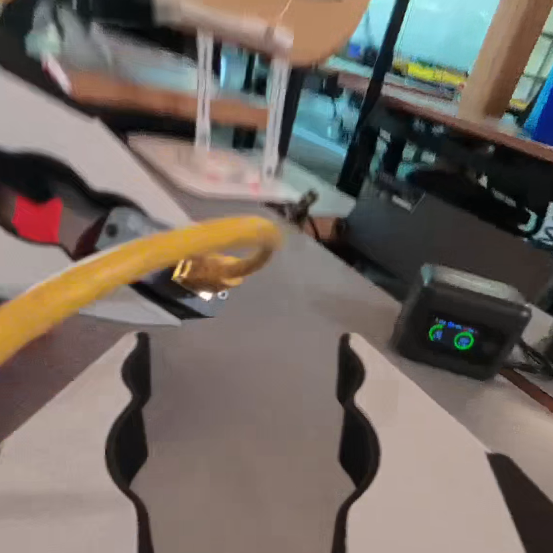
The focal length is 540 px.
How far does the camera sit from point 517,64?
2.89 m

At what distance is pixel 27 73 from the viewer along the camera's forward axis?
0.659 ft

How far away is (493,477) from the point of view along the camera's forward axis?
0.278 feet

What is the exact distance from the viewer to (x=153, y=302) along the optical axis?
0.20 m

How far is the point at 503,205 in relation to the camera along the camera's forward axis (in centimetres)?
251.6

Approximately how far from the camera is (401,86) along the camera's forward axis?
9.203 ft

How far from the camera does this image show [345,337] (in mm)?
134

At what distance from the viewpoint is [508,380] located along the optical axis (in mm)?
402
